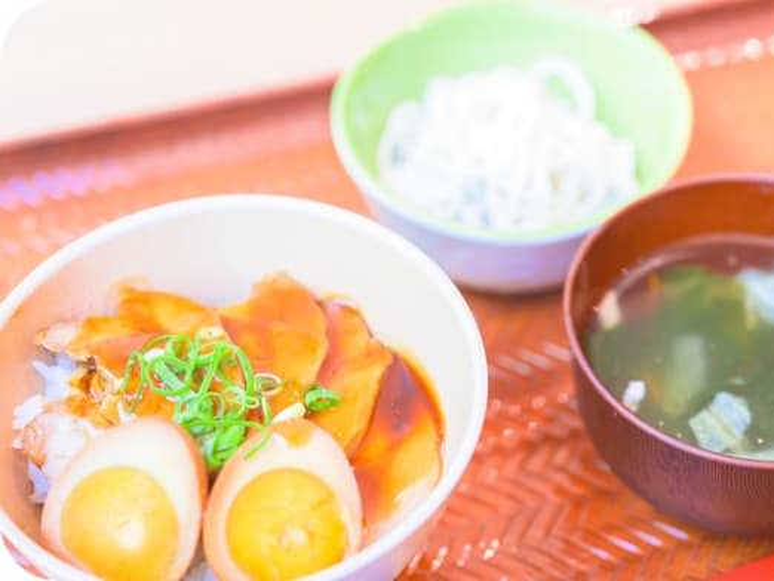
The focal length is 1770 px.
camera proximity the point at <770, 105> vs the sliced green onion seen at <211, 392> - The sliced green onion seen at <211, 392>.
the miso soup seen at <756, 350> camera distance - 55 centimeters.
the point at <617, 329> z-depth - 56 centimeters.
estimated depth of the point at <512, 466> - 55 centimeters.
spatial distance the sliced green onion seen at <211, 392> to the miso soup seen at <756, 350> - 17 centimeters.
the point at <527, 328> camera depth - 59 centimeters.
the point at <617, 329>–the point at <527, 328> distance - 4 centimeters.
